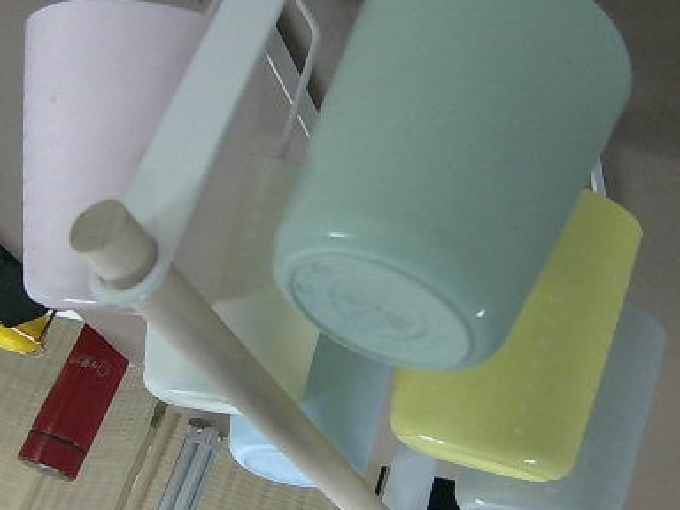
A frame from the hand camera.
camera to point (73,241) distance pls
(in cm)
Approximately 16.7 centimeters

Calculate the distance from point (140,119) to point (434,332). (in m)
Approximately 0.099 meters

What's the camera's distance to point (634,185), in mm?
Approximately 373 millimeters

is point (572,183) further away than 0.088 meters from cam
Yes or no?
Yes

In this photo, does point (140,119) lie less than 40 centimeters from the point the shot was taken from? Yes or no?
Yes

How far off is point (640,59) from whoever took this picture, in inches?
Approximately 12.2 inches

